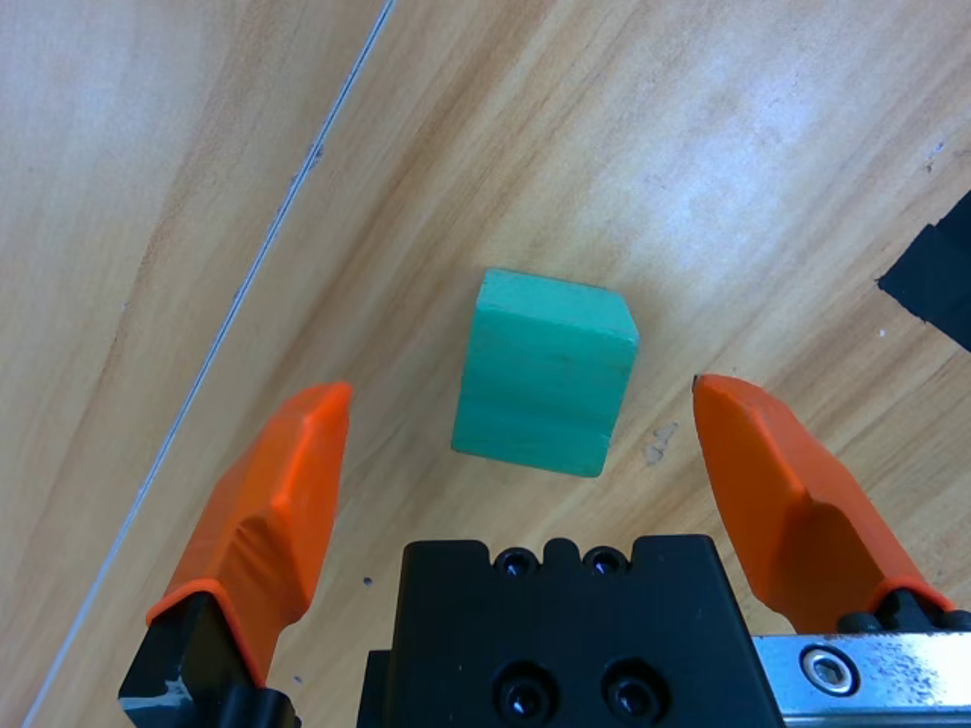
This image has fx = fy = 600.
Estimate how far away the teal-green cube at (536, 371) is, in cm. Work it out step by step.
Physical span: about 4.0 cm
Edges: (467, 357), (626, 389)
Span in the image = sqrt((626 - 467)^2 + (389 - 357)^2) = 162 px
Distance from the camera = focal length * physical span / span in the image = 600 * 4.0 / 162 = 14.8 cm
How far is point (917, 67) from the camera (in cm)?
14.9
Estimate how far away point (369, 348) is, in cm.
19.2
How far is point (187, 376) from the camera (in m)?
0.202
